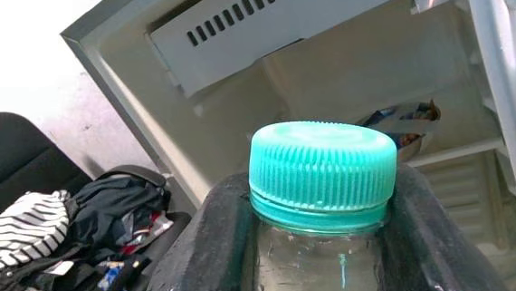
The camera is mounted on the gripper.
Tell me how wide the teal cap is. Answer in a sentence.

The teal cap has a width of 30 millimetres.

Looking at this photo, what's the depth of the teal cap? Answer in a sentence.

In this image, the depth of the teal cap is roughly 67 millimetres.

